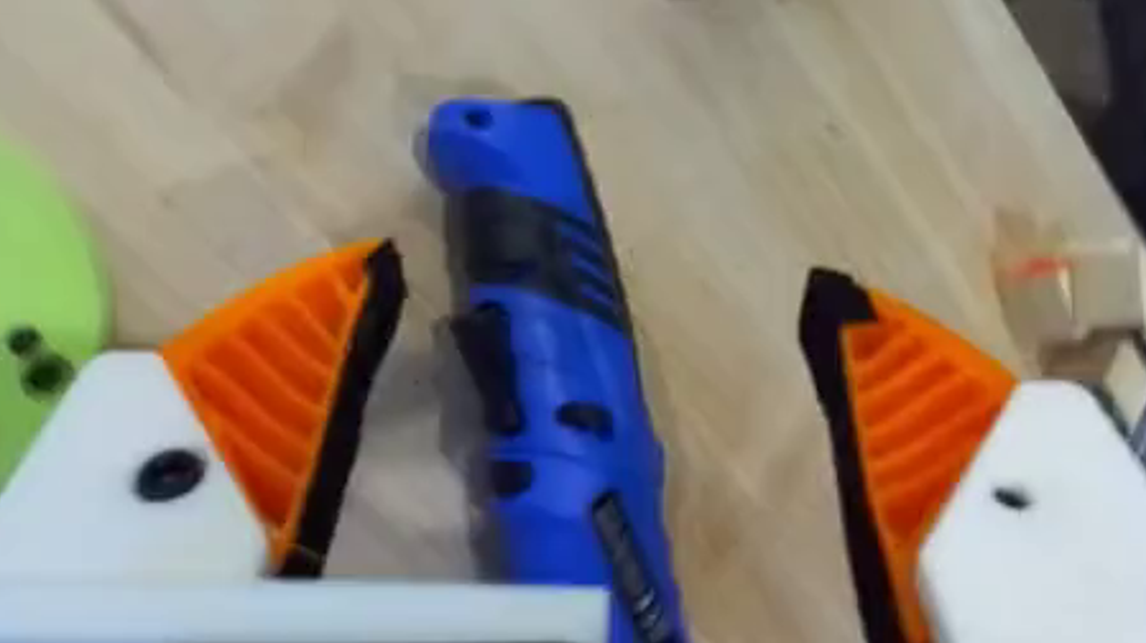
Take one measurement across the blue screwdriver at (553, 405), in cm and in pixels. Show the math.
Real size ≈ 5.3 cm
Endpoints: (464, 421), (641, 391)
Size in the image = √((641 − 464)² + (421 − 391)²) = 180 px
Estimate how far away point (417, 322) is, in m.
0.26
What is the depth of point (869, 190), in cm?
36.9
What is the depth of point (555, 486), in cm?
23.7
